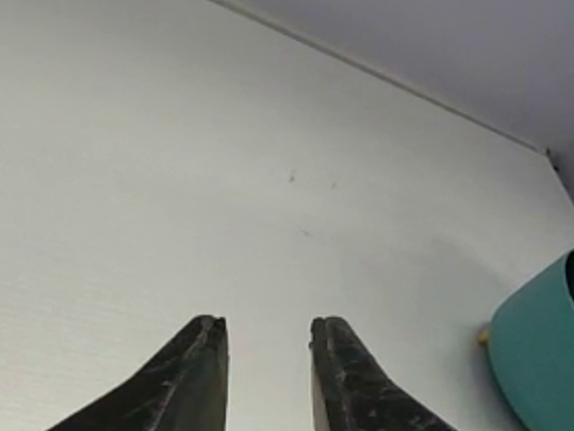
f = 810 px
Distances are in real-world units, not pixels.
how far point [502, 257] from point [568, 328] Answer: 8.1in
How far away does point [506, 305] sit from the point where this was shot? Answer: 23.6in
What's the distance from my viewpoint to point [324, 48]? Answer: 31.0in
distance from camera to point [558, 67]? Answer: 35.9in
